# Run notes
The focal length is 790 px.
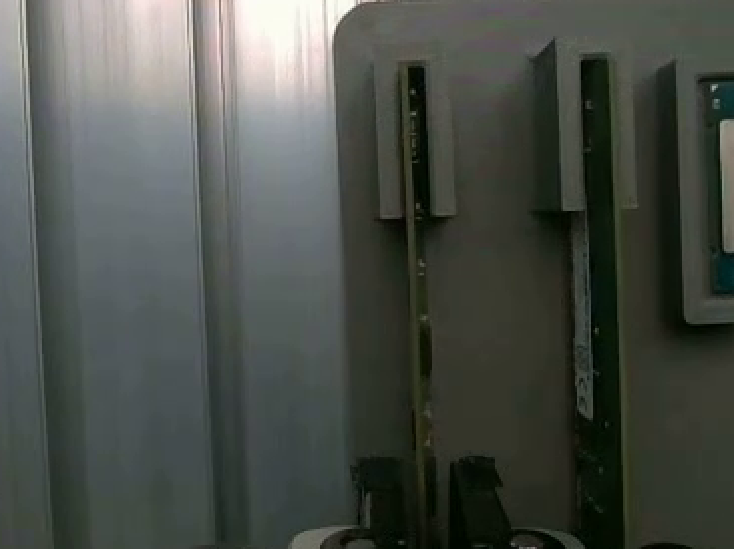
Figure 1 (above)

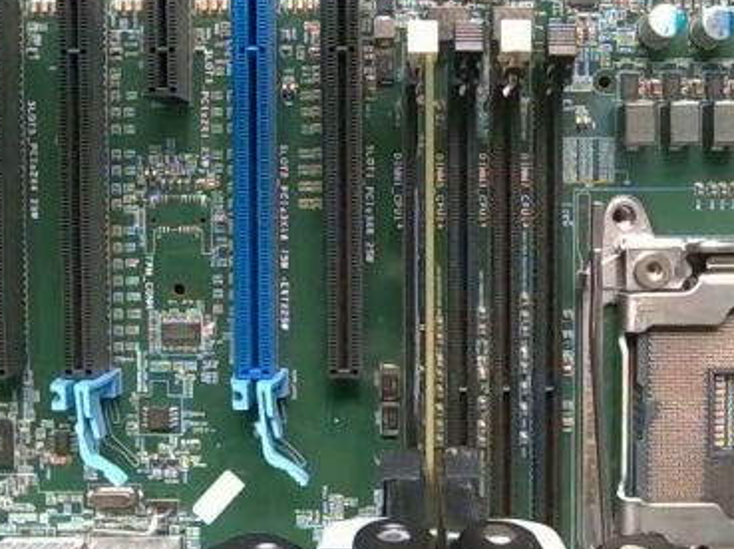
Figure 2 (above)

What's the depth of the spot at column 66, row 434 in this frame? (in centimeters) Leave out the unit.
19.2
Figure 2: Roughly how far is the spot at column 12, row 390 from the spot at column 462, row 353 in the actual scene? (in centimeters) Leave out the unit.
11.0
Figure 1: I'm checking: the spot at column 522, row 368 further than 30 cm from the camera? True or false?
False.
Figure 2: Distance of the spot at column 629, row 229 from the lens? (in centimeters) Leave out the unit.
18.6
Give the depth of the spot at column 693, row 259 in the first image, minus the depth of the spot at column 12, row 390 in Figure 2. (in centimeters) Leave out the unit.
-2.6
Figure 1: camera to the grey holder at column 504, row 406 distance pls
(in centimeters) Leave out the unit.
18.0
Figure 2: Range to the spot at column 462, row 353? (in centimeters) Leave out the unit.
18.8
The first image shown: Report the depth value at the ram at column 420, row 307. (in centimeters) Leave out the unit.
16.4
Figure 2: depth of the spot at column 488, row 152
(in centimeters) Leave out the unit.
18.6
